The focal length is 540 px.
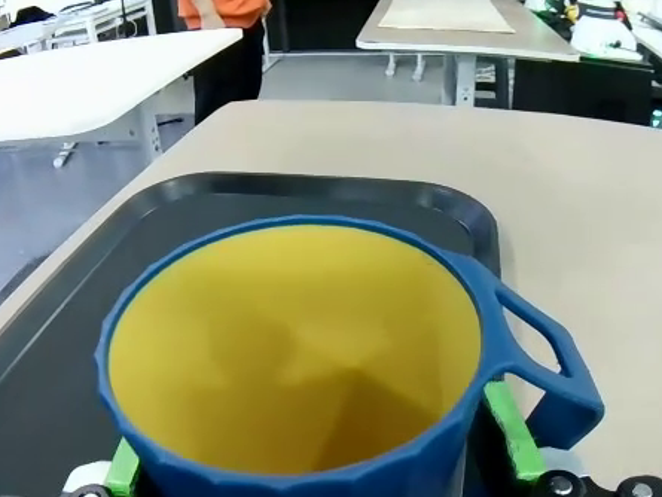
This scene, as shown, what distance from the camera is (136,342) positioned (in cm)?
11.4

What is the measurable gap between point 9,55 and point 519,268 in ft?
10.649

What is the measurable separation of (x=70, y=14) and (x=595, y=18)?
3.095 metres

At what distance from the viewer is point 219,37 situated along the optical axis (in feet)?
3.371

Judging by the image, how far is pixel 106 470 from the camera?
0.330 ft

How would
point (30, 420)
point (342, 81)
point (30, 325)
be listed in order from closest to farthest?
point (30, 420) → point (30, 325) → point (342, 81)

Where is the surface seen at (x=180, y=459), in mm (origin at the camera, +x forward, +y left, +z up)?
(82, 25, -35)

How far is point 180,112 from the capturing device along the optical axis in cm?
304.0

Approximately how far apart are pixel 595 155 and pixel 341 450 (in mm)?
413

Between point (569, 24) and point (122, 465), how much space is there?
1875mm

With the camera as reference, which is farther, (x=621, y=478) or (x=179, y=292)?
(x=621, y=478)

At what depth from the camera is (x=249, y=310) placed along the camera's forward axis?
5.44 inches

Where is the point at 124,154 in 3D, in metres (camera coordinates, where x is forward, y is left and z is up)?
(2.792, 1.138, 0.522)

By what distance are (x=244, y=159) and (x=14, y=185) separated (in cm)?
269.2

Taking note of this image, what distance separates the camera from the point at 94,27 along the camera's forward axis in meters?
2.955

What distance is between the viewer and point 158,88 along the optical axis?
2.502 feet

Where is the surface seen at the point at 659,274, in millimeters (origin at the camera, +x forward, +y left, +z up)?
(303, -212, -16)

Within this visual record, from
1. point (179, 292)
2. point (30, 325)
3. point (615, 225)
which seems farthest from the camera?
point (615, 225)

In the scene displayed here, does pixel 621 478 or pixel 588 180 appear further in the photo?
pixel 588 180

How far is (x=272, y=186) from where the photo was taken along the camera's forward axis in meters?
0.403

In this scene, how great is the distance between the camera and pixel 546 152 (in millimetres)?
461

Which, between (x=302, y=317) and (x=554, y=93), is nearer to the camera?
(x=302, y=317)

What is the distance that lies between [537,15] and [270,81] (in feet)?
7.171
